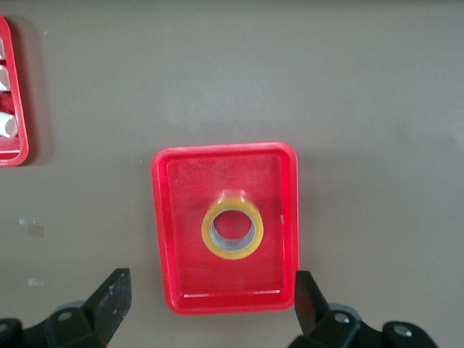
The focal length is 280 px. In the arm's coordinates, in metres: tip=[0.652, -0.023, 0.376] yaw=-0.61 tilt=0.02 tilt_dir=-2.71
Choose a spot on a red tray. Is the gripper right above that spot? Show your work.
Red tray: at (205, 282)
Spot straight below the gripper: (228, 180)
Error right in the picture ≈ -0.050 m
Error up in the picture ≈ -0.213 m
Picture right, in the arm's axes = (cos(yaw), sin(yaw)) = (cos(-0.61), sin(-0.61)) = (0.820, -0.573)
Picture up, in the arm's axes = (-sin(yaw), cos(yaw)) = (0.573, 0.820)
Move = error right · picture right + error up · picture up = -0.050 · (0.820, -0.573) + (-0.213) · (0.573, 0.820) = (-0.163, -0.146) m
New position = tip + move = (0.652, -0.023) + (-0.163, -0.146) = (0.489, -0.169) m
Distance to move = √((-0.163)² + (-0.146)²) = 0.219 m
Lined up (within 0.02 m)? 0.219 ≥ 0.02, so no
